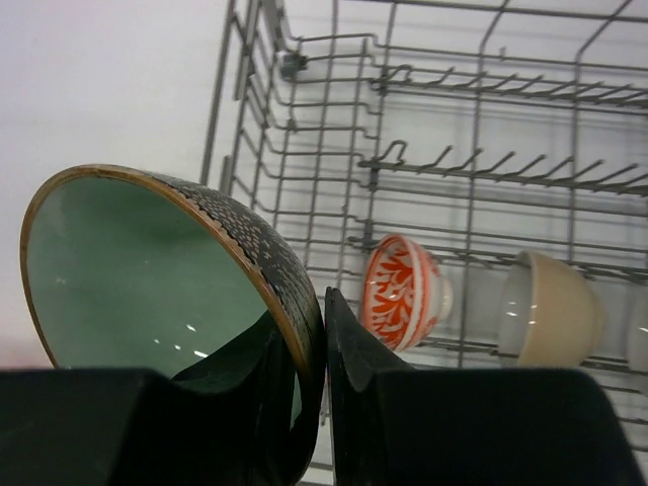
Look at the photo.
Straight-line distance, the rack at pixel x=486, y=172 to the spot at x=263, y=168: 25.8 centimetres.
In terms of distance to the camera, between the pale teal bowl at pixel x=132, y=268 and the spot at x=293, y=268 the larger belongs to the pale teal bowl at pixel x=132, y=268.
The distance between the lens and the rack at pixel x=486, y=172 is 45.3 centimetres.
